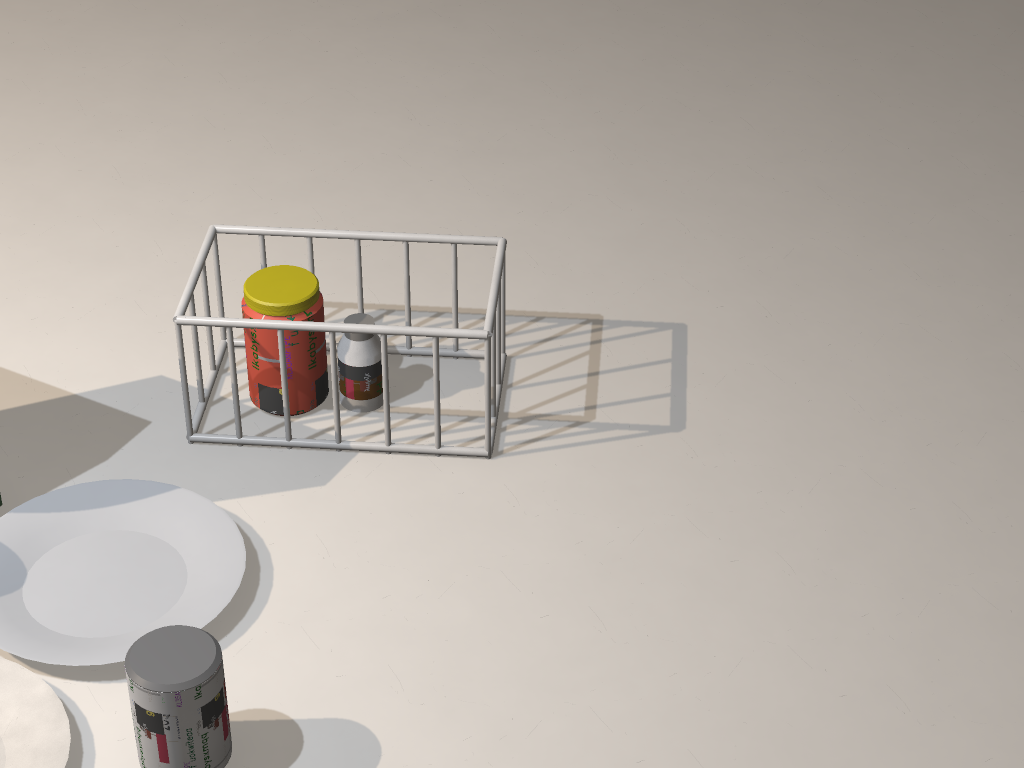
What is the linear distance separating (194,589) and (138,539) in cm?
9.4

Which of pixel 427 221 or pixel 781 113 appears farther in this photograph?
pixel 781 113

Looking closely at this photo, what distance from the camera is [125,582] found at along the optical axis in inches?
69.31

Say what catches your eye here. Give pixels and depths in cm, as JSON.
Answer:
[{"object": "bottle", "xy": [360, 368], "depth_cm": 194.4}, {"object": "jar", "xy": [301, 347], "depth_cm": 192.1}]

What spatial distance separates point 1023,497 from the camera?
1.868m

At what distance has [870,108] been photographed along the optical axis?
2502 mm

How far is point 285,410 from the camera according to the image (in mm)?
1899

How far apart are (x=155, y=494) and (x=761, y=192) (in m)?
0.854

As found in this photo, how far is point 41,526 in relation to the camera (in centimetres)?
181.1

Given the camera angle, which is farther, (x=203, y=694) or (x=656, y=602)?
(x=656, y=602)

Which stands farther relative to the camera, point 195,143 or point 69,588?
point 195,143

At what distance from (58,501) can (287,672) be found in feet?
1.006

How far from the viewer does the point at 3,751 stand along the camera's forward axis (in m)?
1.594

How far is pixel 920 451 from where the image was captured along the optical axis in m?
1.926

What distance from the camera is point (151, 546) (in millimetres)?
1801

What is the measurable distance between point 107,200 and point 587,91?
24.73 inches

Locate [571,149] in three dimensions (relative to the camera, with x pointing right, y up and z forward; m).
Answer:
(0.072, 0.283, 2.414)

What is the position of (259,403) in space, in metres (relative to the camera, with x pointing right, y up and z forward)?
(-0.248, -0.019, 1.965)
